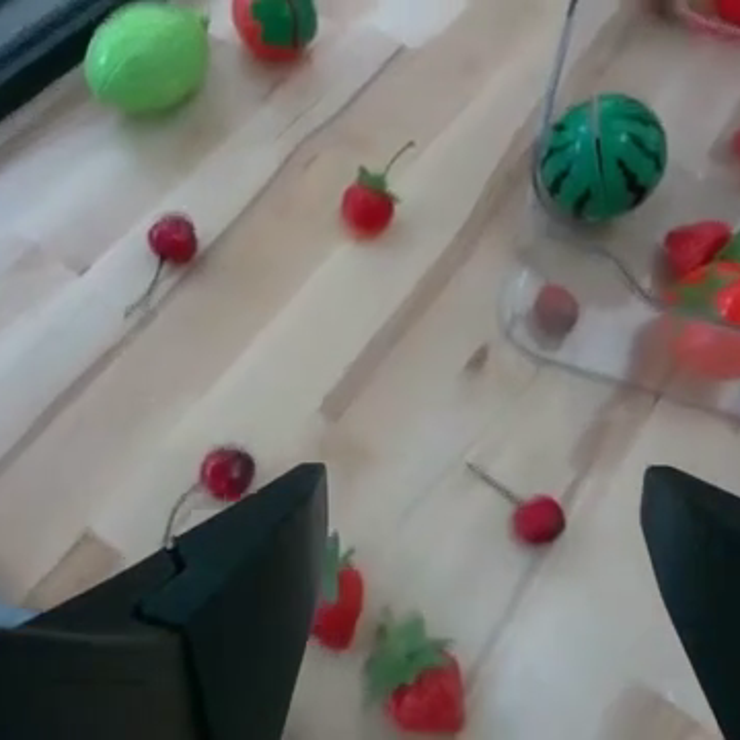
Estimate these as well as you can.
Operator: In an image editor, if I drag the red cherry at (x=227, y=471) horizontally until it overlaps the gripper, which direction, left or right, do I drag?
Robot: right
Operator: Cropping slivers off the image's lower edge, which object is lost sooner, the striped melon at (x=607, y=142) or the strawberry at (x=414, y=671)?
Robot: the strawberry
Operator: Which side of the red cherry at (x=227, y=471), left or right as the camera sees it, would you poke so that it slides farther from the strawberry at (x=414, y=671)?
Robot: right
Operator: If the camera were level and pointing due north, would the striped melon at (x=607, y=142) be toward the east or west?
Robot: east
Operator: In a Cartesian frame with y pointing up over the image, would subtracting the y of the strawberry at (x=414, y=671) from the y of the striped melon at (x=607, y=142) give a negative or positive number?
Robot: positive
